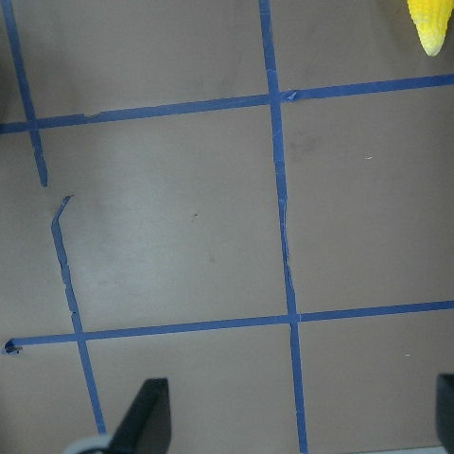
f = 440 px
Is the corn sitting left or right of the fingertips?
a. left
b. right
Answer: b. right
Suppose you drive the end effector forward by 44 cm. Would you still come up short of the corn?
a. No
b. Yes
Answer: a. No
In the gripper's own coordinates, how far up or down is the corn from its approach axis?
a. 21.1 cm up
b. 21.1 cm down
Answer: a. 21.1 cm up
